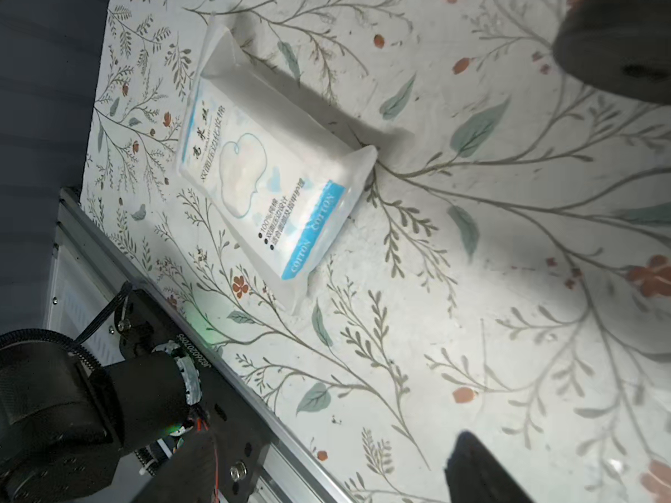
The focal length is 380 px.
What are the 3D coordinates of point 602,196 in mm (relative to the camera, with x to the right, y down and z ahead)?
(106, -21, 149)

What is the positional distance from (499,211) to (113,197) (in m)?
0.37

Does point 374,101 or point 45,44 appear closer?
point 374,101

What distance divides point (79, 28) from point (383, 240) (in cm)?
43.8

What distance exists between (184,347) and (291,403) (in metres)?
0.11

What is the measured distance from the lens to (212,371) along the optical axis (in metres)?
0.30

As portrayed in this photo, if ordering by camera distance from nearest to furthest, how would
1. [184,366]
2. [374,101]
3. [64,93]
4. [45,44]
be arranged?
[374,101] < [184,366] < [45,44] < [64,93]

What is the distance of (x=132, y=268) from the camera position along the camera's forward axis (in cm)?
37.4

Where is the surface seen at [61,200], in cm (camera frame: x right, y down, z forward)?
(-35.0, -6.1, 47.4)

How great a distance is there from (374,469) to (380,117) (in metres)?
0.19

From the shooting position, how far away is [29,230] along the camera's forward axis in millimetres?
465

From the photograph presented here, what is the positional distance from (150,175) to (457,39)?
284mm

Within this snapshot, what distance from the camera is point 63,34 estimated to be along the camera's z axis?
15.89 inches

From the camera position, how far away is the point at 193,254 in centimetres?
31.1

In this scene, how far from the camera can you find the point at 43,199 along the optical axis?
1.512 ft

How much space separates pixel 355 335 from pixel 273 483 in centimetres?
12.9

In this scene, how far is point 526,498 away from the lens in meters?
0.07

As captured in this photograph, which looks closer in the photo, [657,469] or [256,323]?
[657,469]

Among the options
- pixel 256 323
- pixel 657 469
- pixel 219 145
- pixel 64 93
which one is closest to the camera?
pixel 657 469

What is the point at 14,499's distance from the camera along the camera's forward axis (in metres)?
0.20

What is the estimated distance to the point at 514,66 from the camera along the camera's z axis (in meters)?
0.16

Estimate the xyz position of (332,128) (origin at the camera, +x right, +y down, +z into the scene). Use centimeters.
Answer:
(-0.2, -6.9, 22.4)

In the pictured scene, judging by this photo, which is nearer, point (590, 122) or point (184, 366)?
point (590, 122)
